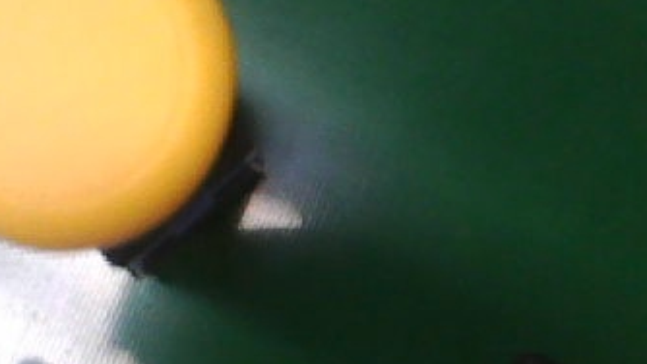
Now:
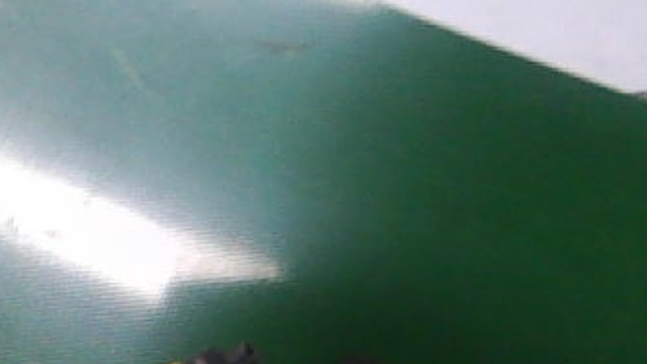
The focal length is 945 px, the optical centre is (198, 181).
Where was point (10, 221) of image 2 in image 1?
hidden
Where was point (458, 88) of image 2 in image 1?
out of view
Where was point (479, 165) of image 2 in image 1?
out of view
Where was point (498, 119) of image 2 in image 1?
out of view
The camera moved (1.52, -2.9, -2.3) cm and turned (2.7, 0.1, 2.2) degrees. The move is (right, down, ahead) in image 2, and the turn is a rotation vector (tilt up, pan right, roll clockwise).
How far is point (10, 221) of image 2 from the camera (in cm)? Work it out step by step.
Match in image 1: hidden, so can't triangulate
Depth ≈ 19.6 cm
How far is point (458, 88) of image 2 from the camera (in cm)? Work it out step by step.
Match in image 1: out of view, so can't triangulate
Depth ≈ 19.2 cm
